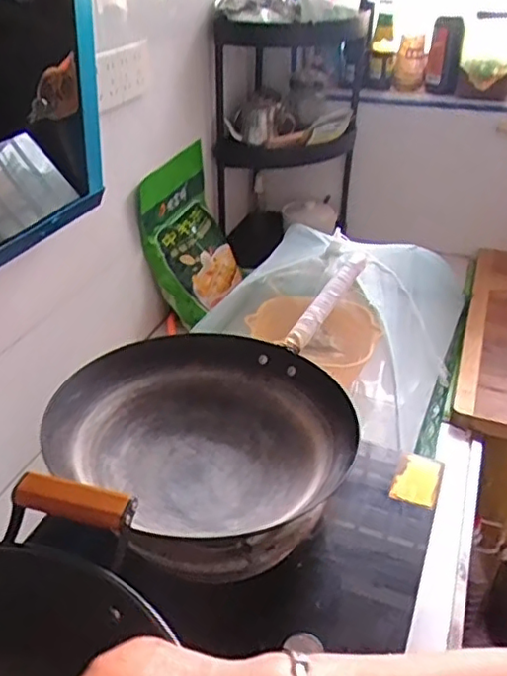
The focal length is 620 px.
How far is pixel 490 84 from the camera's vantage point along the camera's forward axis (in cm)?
129.0

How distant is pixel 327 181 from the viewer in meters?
1.39

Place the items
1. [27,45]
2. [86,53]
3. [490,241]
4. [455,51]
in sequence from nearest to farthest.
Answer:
[86,53], [455,51], [27,45], [490,241]

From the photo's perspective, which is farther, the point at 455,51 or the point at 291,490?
the point at 455,51

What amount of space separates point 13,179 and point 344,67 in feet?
3.65

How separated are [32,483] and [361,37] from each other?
1161 millimetres

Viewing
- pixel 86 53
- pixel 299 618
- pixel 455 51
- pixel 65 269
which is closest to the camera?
pixel 299 618

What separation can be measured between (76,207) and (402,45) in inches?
33.86

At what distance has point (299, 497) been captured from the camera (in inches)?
24.30

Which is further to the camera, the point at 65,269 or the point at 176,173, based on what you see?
the point at 176,173

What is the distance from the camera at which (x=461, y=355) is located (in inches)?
45.53

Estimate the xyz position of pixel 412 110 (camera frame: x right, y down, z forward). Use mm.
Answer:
(336, -482, 1306)

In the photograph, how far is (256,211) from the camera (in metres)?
1.48

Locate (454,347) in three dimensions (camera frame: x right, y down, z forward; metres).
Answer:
(0.363, 0.017, 1.129)

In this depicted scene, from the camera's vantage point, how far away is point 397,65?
1.32 meters

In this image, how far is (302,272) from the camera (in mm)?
982

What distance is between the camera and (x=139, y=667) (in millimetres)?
309

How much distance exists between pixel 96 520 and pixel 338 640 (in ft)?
0.94

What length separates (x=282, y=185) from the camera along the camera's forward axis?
142.1 cm

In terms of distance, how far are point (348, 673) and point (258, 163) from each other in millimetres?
1159

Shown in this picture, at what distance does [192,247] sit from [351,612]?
712mm

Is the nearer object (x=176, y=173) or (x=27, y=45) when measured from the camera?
(x=176, y=173)

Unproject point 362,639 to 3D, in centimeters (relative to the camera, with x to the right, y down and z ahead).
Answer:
(10.3, 28.5, 59.4)
